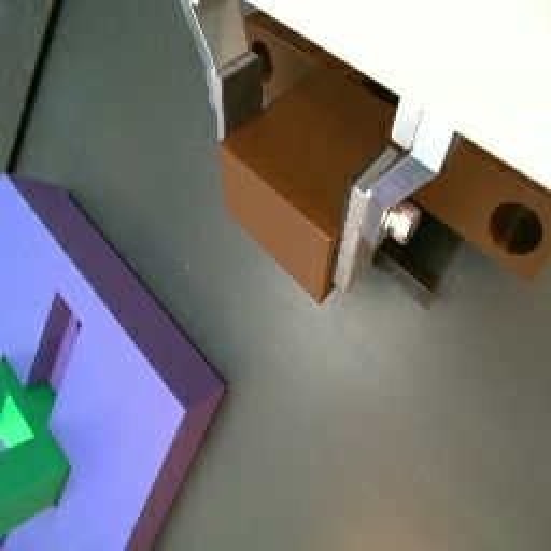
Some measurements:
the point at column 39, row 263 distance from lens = 10.5in
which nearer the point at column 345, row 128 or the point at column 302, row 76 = the point at column 345, row 128
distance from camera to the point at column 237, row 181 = 6.0in
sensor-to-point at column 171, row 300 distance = 11.1in
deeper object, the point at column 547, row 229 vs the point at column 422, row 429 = the point at column 422, row 429
